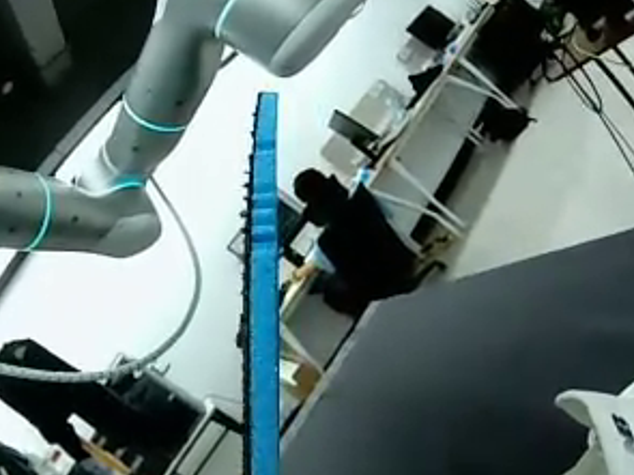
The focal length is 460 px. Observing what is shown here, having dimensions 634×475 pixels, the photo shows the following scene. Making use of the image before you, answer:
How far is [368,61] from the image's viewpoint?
4061mm

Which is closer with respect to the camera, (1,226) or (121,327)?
(1,226)

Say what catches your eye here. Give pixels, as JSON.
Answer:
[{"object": "insole", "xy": [261, 304]}]

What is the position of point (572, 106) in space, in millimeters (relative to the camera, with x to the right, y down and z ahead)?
(1755, -960, 2684)

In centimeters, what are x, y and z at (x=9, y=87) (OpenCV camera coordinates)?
(-220.6, -123.4, 269.1)

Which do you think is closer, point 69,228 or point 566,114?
point 69,228

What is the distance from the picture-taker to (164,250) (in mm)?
3185

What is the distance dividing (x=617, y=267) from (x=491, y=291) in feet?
0.790

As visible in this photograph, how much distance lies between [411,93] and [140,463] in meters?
3.763

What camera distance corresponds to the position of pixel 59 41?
2494 millimetres

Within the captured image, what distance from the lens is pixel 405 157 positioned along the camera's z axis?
3937mm

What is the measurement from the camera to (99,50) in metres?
3.016

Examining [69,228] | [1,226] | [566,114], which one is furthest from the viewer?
[566,114]

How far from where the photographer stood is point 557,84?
3180mm

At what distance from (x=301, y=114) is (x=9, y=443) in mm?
3513

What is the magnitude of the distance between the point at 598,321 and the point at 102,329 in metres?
3.177

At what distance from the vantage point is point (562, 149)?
2.483 meters

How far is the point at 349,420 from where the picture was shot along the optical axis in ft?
2.448
